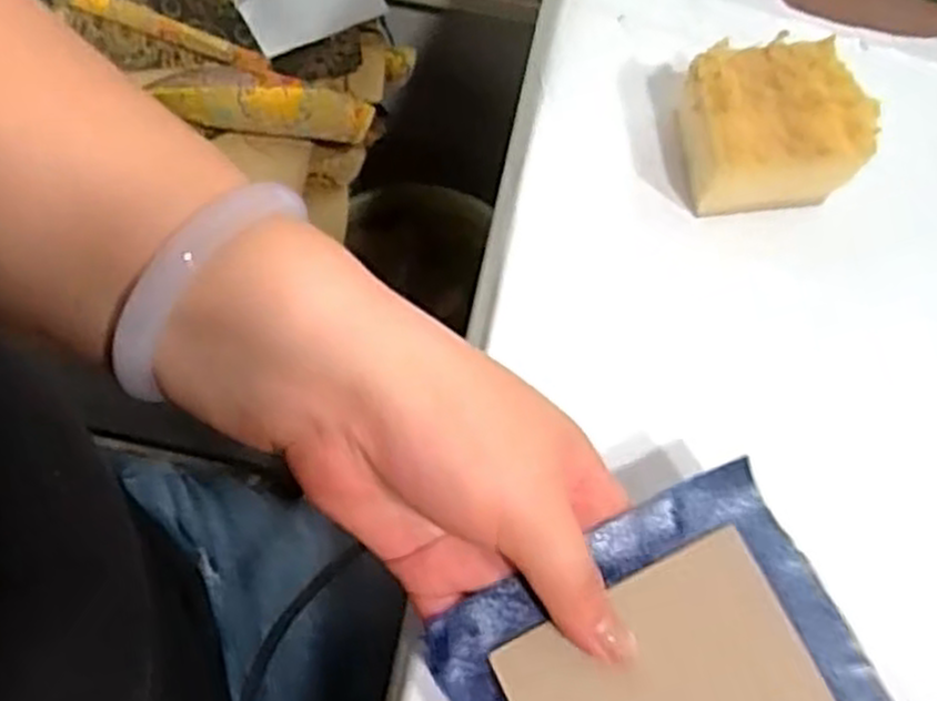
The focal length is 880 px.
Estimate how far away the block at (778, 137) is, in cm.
36.5
